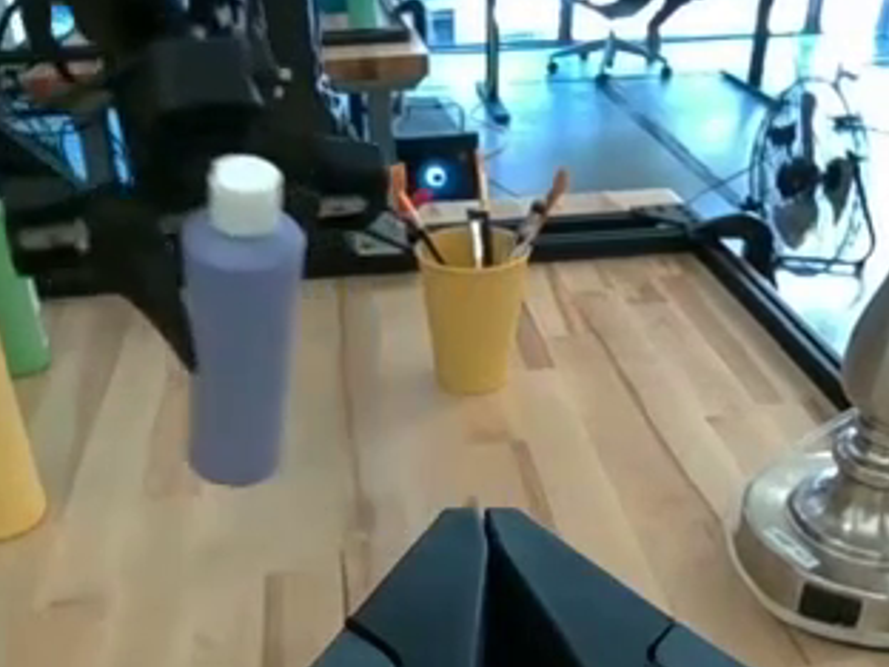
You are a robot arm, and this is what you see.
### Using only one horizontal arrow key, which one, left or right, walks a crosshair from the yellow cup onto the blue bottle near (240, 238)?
left

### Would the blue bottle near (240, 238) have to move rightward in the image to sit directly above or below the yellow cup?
yes

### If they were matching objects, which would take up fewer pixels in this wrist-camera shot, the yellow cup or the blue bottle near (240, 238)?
the yellow cup

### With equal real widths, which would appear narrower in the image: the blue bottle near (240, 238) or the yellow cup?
the yellow cup

